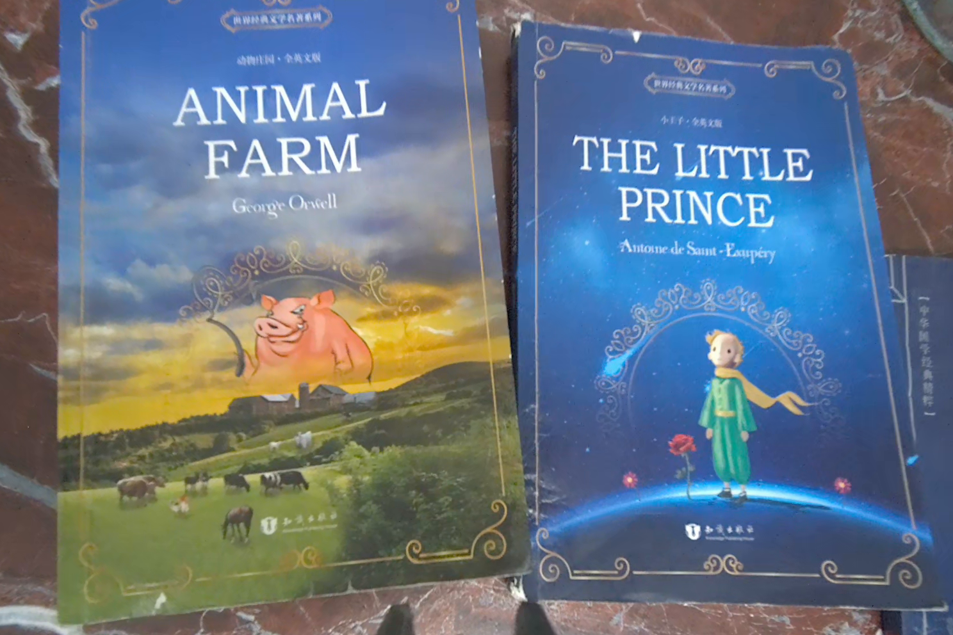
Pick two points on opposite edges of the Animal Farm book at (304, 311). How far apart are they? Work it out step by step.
True size ≈ 14.9 cm
Opposite edges: (60, 311), (505, 311)
Apparent size = 505 - 60 = 445 px
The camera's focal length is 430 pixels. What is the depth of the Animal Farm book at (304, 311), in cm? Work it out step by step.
Depth = focal length * true size / apparent size = 430 * 14.9 / 445 = 14.4 cm
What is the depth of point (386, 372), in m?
0.15
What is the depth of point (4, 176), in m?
0.15
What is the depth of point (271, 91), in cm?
15.7
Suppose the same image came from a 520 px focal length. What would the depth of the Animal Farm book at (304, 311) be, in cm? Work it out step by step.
Depth = focal length * true size / apparent size = 520 * 14.9 / 445 = 17.4 cm
